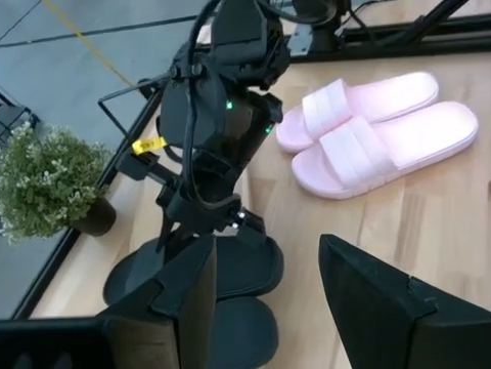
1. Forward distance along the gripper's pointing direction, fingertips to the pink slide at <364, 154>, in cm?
About 33.7 centimetres along the axis.
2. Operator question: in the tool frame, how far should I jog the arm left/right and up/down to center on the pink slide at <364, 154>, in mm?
You'd move 160 millimetres right and 54 millimetres down.
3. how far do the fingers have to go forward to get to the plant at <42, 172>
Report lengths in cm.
33.7 centimetres from the fingertips.
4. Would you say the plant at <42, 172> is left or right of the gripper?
Left!
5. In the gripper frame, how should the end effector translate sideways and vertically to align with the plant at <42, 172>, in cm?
It's 28.1 centimetres left and 8.0 centimetres down in the gripper's frame.
